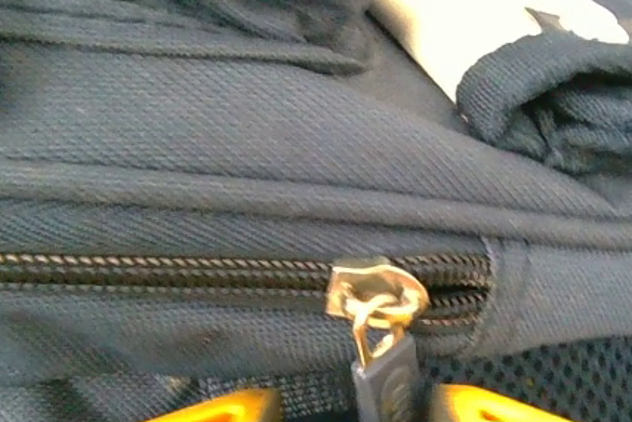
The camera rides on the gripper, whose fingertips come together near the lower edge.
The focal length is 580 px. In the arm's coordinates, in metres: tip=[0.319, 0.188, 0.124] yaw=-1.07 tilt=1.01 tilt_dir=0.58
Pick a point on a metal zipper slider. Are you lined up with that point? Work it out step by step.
Metal zipper slider: pixel (375, 295)
Spot straight below the gripper: (357, 414)
Error right in the picture ≈ 0.003 m
Error up in the picture ≈ 0.016 m
Picture right, in the arm's axes = (cos(yaw), sin(yaw)) = (cos(-1.07), sin(-1.07)) = (0.480, -0.877)
Picture up, in the arm's axes = (-sin(yaw), cos(yaw)) = (0.877, 0.480)
Move = error right × picture right + error up × picture up = 0.003 × (0.480, -0.877) + 0.016 × (0.877, 0.480) = (0.015, 0.005) m
Target = tip + move = (0.319, 0.188) + (0.015, 0.005) = (0.334, 0.193) m
Length of the move = √(0.015² + 0.005²) = 0.016 m
Lined up (within 0.02 m)? 0.016 < 0.02, so yes
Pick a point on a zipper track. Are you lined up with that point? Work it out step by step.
Zipper track: pixel (456, 280)
Spot straight below the gripper: (357, 414)
Error right in the picture ≈ 0.017 m
Error up in the picture ≈ 0.020 m
Picture right, in the arm's axes = (cos(yaw), sin(yaw)) = (cos(-1.07), sin(-1.07)) = (0.480, -0.877)
Picture up, in the arm's axes = (-sin(yaw), cos(yaw)) = (0.877, 0.480)
Move = error right × picture right + error up × picture up = 0.017 × (0.480, -0.877) + 0.020 × (0.877, 0.480) = (0.026, -0.005) m
Target = tip + move = (0.319, 0.188) + (0.026, -0.005) = (0.345, 0.183) m
Length of the move = √(0.026² + (-0.005)²) = 0.026 m
Lined up (within 0.02 m)? 0.026 ≥ 0.02, so no
